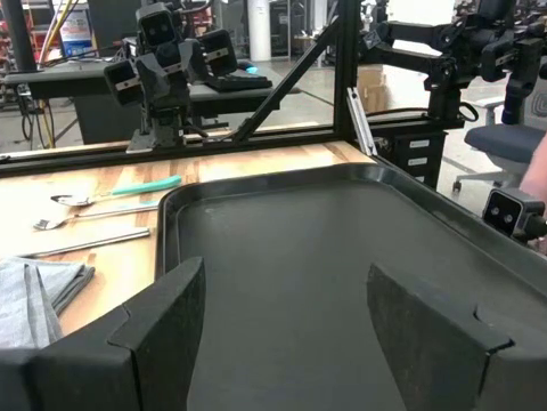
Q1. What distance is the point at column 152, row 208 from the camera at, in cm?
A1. About 50.6 centimeters.

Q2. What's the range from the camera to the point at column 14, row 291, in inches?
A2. That's 11.7 inches.

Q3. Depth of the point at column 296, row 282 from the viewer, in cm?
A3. Somewhere near 34.4 centimeters.

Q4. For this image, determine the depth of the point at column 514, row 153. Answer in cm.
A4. 182.4 centimeters from the camera.

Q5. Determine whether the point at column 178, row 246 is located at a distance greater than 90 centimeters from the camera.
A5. no

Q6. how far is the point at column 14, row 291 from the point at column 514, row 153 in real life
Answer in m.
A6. Approximately 2.078 meters.

